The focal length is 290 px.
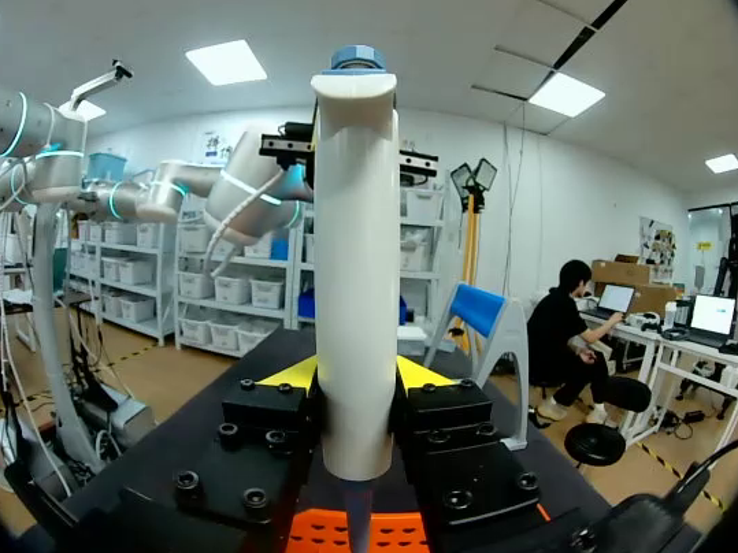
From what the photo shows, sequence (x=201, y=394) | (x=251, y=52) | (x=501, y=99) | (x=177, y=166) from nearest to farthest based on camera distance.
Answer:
1. (x=201, y=394)
2. (x=177, y=166)
3. (x=251, y=52)
4. (x=501, y=99)

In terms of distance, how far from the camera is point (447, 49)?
5.276 ft

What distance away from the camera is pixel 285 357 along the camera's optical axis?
80.1 centimetres

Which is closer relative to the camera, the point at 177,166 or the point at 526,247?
the point at 177,166

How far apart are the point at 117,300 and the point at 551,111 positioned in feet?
16.596

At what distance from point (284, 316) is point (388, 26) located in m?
2.359

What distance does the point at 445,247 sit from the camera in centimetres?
274.4

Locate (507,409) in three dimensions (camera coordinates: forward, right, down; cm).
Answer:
(54.3, 30.8, 30.2)

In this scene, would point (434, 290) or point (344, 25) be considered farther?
point (434, 290)

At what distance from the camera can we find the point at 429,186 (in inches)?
105.53

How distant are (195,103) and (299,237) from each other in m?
2.184

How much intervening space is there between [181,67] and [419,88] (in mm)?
2277

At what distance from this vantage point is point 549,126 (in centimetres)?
244.8

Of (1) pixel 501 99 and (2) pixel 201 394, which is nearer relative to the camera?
(2) pixel 201 394

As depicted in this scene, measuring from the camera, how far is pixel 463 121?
264.3cm

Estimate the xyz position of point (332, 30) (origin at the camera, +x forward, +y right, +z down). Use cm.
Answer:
(148.8, -24.9, -173.3)

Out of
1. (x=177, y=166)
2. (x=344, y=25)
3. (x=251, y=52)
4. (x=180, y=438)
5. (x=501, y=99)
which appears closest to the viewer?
(x=180, y=438)

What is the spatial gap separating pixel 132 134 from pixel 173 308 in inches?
104.03

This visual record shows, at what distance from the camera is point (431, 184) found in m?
2.681

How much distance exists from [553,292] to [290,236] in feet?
6.479

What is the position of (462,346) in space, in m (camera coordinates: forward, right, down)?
(2.108, 0.716, 0.550)

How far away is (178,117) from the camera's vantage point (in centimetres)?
265.0

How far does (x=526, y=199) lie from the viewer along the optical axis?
8.894ft
